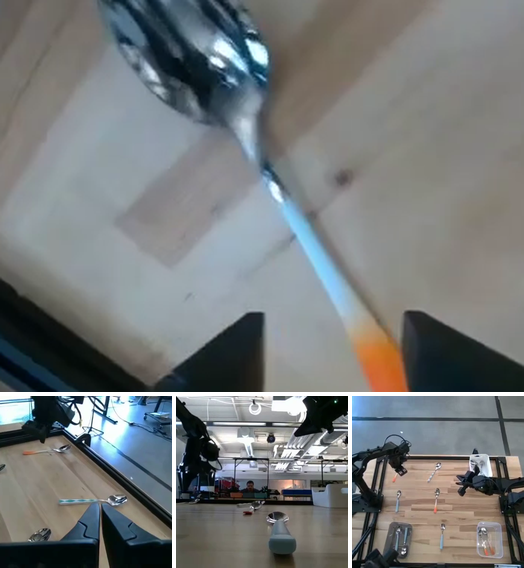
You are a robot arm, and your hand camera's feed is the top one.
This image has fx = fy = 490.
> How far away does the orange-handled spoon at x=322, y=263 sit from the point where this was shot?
15.4 cm
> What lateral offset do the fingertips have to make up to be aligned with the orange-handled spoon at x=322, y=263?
0.1 cm to the left
